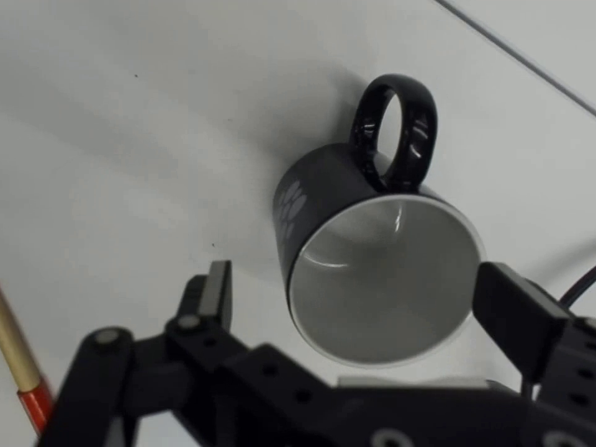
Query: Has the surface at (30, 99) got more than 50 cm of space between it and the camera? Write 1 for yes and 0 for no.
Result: 0
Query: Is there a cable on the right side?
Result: Yes, a black one.
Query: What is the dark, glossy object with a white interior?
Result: It is a mug with a handle.
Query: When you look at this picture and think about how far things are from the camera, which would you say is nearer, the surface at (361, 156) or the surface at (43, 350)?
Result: The surface at (361, 156)
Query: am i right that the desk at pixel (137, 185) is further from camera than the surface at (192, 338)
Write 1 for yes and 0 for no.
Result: 1
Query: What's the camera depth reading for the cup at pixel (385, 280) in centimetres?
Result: 26.3 cm
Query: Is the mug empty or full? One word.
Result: Empty
